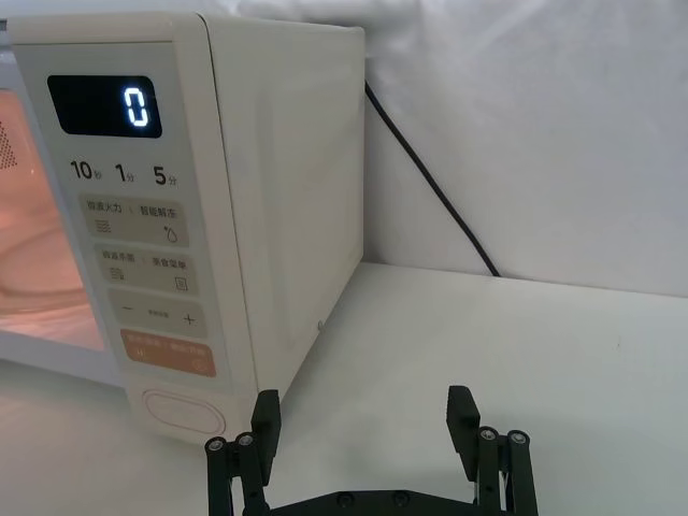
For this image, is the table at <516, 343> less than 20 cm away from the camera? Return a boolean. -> False
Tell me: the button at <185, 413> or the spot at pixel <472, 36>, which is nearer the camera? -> button at <185, 413>
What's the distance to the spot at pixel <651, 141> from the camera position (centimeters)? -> 37.7
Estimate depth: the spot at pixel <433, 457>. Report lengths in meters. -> 0.277
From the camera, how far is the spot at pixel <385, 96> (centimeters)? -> 42.7
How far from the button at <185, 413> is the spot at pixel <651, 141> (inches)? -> 17.3
